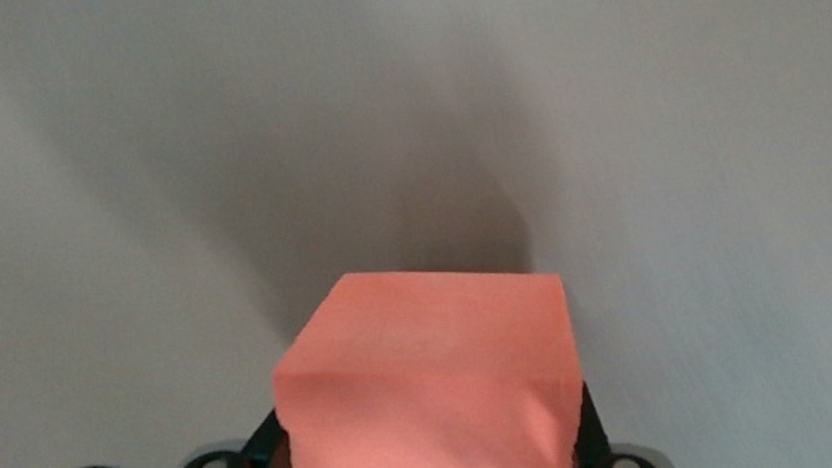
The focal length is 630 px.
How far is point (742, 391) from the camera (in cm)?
20.6
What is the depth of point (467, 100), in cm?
18.5
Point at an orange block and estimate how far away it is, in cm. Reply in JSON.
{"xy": [428, 388], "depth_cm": 12.1}
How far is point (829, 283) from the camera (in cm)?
19.6
